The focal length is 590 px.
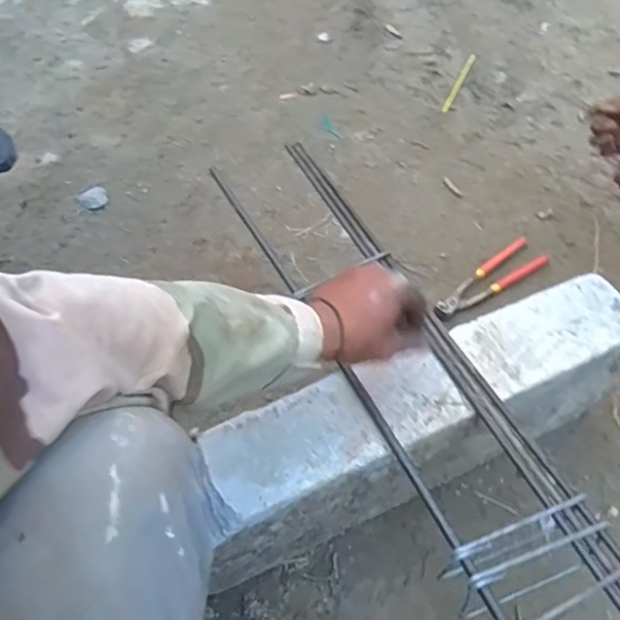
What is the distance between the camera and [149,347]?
0.37m

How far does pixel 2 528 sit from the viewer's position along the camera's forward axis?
31.0cm

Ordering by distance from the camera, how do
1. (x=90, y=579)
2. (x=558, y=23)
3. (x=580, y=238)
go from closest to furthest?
1. (x=90, y=579)
2. (x=580, y=238)
3. (x=558, y=23)

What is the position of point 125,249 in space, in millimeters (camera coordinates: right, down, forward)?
(-296, -96, 936)

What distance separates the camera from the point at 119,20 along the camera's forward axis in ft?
4.66

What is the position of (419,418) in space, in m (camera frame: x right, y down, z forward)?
(0.111, 0.109, 0.592)

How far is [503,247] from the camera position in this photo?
3.251ft

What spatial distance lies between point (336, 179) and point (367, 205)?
3.68 inches

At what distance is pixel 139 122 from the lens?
1150 mm

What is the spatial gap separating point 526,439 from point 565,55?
3.604ft

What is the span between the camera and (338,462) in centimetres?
56.1

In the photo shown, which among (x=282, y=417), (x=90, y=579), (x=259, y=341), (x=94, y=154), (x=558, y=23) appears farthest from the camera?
(x=558, y=23)

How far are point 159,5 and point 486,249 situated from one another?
41.83 inches

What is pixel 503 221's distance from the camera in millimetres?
1023

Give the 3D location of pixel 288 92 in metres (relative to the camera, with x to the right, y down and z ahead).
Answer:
(-0.045, -0.459, 1.237)

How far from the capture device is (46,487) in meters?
0.31

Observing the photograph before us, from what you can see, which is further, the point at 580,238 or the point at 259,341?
the point at 580,238

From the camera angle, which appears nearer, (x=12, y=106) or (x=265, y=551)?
(x=265, y=551)

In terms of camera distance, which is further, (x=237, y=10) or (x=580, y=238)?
(x=237, y=10)

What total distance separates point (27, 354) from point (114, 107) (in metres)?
1.06

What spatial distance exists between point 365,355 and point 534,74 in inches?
42.01

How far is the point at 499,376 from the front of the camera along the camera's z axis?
61.8 cm

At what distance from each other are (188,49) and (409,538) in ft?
3.80
